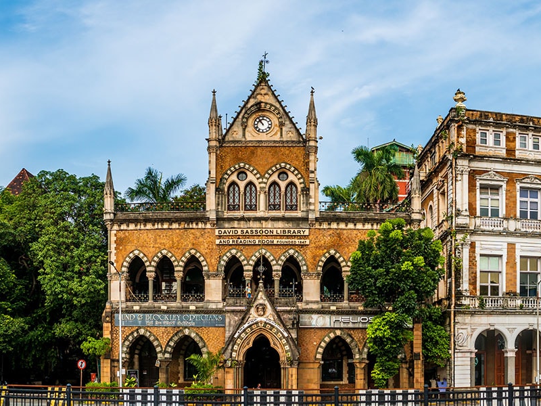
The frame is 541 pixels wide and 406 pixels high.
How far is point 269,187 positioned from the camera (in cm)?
5169

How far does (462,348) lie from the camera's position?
4798cm

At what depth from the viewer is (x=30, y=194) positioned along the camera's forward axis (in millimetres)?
57237

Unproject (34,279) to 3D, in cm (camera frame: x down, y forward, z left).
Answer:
(503, 5693, 1559)

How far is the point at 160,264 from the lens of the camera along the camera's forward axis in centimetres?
5368

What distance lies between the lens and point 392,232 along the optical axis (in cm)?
4607

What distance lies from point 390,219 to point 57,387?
70.8ft

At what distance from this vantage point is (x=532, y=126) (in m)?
50.3

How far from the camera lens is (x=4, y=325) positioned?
51519 millimetres

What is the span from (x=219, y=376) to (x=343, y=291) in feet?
30.3

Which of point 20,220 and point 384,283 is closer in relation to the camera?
point 384,283

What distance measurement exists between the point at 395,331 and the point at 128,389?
1576 cm

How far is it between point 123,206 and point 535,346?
86.4ft

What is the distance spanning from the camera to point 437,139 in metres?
53.3

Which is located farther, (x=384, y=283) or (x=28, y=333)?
(x=28, y=333)

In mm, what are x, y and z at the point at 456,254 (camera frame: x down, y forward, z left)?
(2894, 48790, -10522)

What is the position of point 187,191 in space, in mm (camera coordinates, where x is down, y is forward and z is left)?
(-865, 66682, 6420)

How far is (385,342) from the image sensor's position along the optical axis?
45849mm

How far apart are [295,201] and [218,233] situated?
196 inches

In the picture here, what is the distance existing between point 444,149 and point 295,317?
13506mm
